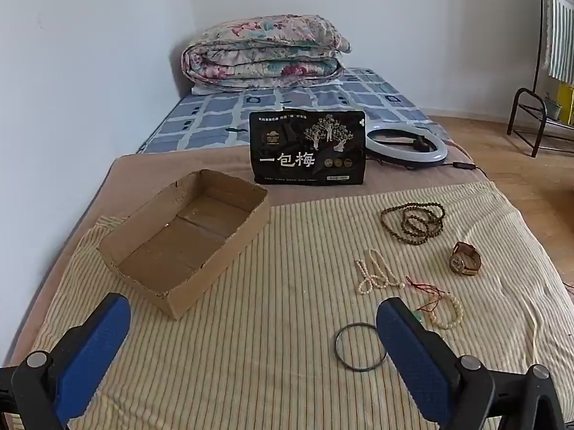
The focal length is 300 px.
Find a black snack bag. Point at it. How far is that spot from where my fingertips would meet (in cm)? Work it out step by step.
Where the fingertips would meet: pixel (249, 290), depth ≈ 13.1 cm
Black snack bag: pixel (304, 147), depth ≈ 58.6 cm
Ahead = object depth - fingertip depth = 58.6 - 13.1 = 45.5 cm
Right of the fingertips ≈ 10.9 cm
Down from the fingertips ≈ -16.7 cm
Total distance = √(ahead² + right² + down²) = √(45.5² + 10.9² + (-16.7)²) = 49.7 cm
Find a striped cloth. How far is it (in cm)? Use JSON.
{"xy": [237, 393], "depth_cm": 30.3}
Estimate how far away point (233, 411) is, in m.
0.285
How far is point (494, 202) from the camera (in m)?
0.491
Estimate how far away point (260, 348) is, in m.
0.347
